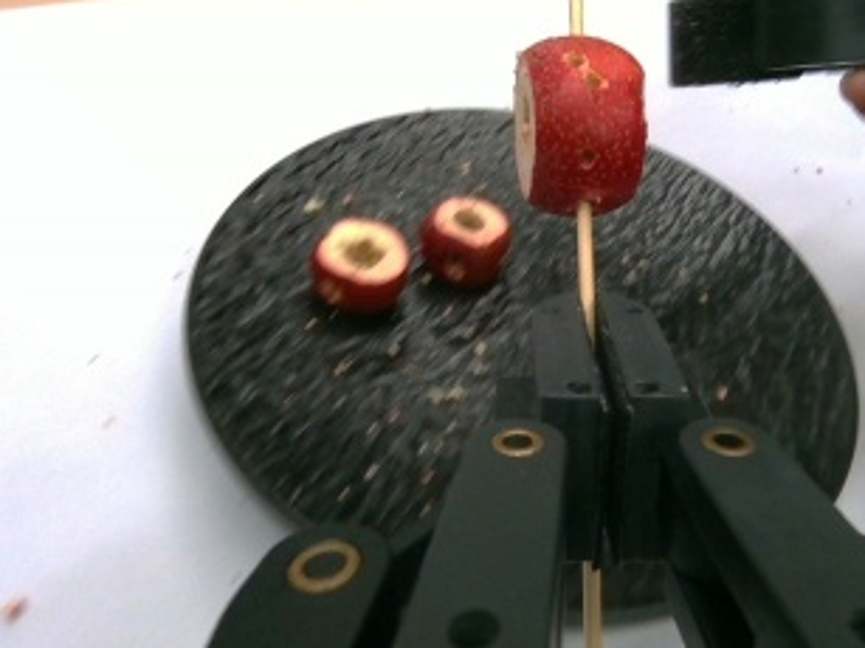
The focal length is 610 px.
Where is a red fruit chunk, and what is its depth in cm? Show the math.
Position in the image: (579, 77)
Endpoints: (581, 38), (581, 201)
Apparent size = 201 - 38 = 163 px
Physical size ≈ 2.5 cm
Distance = focal length * physical size / apparent size = 610 * 2.5 / 163 = 9.4 cm
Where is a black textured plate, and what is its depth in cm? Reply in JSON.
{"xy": [342, 401], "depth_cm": 16.7}
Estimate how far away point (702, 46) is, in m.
0.17
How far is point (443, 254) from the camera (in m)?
0.20
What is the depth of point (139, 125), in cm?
25.5
